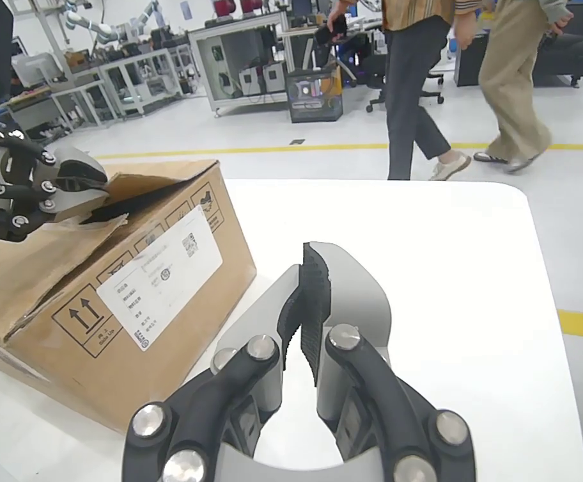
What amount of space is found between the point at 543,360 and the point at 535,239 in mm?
189

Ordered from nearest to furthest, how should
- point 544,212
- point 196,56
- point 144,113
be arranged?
point 544,212, point 196,56, point 144,113

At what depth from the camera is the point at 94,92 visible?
4.456 metres

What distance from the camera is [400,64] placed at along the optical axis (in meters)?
1.286

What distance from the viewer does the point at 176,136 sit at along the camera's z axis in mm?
3358

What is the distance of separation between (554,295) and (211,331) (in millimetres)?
1218

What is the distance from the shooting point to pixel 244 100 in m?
3.441

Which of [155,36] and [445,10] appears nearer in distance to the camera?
[445,10]

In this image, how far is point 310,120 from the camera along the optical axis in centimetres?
294.7

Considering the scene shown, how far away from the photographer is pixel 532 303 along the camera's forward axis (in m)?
0.302

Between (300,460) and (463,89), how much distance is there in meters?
3.711

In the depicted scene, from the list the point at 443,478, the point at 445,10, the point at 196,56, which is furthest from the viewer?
the point at 196,56

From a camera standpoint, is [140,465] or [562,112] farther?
[562,112]

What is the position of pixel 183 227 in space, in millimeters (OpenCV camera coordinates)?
(-105, -11, 305)

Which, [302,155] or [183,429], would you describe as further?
[302,155]

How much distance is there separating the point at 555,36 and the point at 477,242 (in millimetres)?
3363

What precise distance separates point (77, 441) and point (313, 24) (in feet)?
11.578

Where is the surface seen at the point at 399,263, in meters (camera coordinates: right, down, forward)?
(0.140, 0.031, 0.395)

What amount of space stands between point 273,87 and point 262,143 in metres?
0.961

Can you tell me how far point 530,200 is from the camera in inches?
57.08

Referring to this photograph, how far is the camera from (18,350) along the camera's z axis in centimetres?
18.6

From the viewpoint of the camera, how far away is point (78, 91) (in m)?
4.165

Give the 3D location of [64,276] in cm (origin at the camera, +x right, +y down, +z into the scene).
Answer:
(-15.8, 2.5, 21.6)
